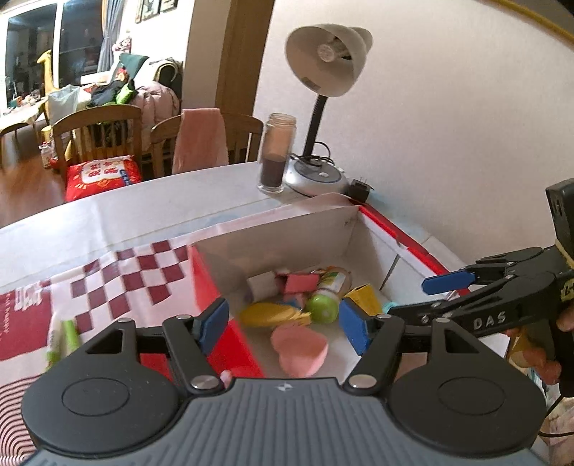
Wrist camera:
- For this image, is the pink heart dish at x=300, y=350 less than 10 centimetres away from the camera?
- No
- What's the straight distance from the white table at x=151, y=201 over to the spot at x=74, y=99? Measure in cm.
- 205.7 centimetres
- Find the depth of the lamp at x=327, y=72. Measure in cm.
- 40.7 centimetres
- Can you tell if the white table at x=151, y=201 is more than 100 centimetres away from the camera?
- No
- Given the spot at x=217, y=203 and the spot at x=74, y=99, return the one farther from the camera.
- The spot at x=74, y=99
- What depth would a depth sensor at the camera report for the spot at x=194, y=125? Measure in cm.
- 88.5 centimetres
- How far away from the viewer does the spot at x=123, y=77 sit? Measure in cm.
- 206.6 centimetres
